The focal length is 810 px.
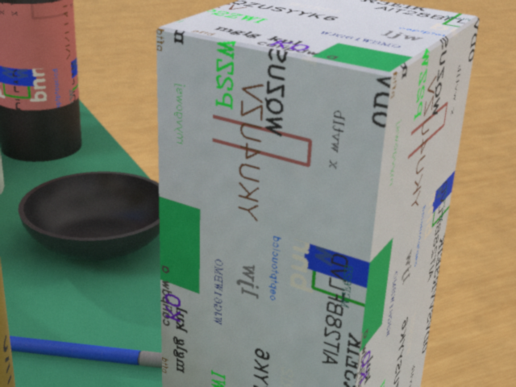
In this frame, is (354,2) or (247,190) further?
(354,2)

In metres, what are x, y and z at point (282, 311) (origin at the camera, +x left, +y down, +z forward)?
(-0.007, 0.032, 0.218)

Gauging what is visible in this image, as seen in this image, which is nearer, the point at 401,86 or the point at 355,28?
the point at 401,86

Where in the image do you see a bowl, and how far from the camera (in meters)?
(93, 214), 0.506 meters

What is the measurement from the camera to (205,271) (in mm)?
227

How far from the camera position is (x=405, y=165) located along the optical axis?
0.20 metres

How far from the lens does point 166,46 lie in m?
0.20

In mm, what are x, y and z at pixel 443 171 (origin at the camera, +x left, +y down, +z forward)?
(-55, -7, 238)

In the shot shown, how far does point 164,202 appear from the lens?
22.6cm

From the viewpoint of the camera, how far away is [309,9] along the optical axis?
22.8cm

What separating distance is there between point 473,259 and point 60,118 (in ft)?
5.36

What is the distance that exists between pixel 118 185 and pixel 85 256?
7.9 cm

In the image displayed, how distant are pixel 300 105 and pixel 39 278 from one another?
29.6 centimetres

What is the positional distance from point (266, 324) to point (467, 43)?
0.10 metres

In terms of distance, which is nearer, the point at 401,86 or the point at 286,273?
the point at 401,86

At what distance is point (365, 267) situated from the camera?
0.20 m

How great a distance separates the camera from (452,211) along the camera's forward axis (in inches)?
89.90

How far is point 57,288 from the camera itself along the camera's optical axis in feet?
1.44
